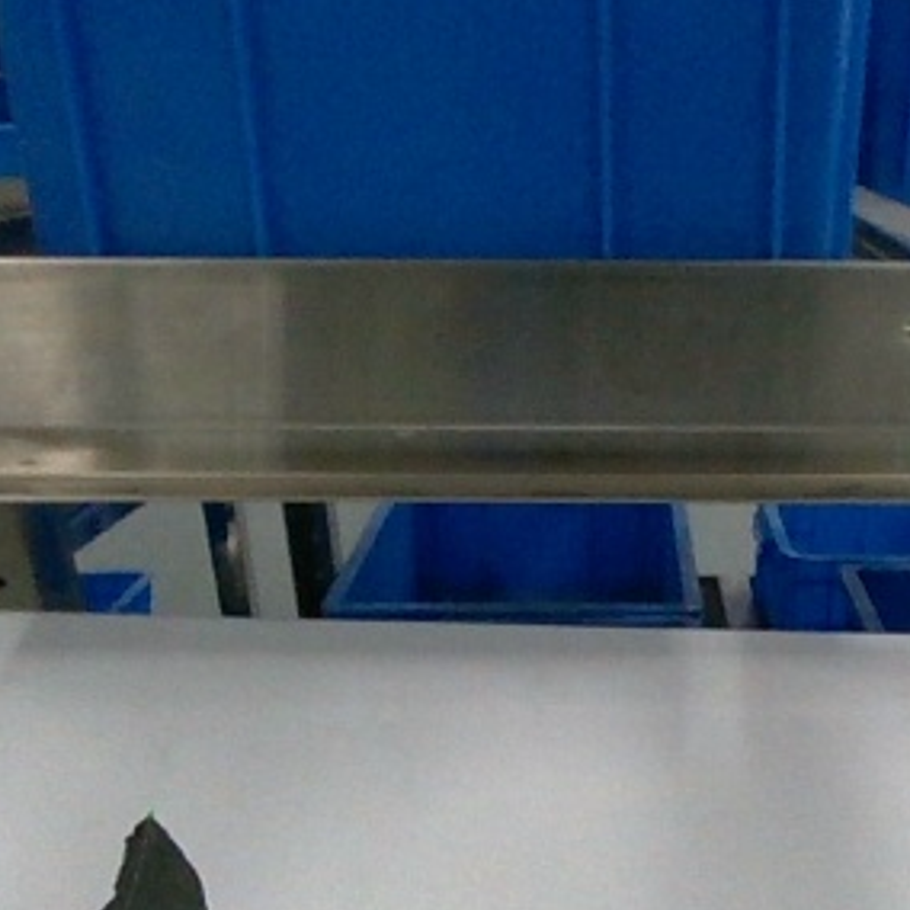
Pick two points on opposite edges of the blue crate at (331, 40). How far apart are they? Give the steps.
Real size ≈ 32.5 cm
Edges: (1, 40), (863, 40)
Apparent size = 863 − 1 = 862 px
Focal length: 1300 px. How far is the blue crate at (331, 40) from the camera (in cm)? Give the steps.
Depth = focal length × real size ÷ apparent size = 1300 × 32.5 ÷ 862 = 49.0 cm
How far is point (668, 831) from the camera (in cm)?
49.2
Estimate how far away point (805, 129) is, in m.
0.491
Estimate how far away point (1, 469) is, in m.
0.573
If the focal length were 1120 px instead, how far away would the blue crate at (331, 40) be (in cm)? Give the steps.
Depth = focal length × real size ÷ apparent size = 1120 × 32.5 ÷ 862 = 42.2 cm
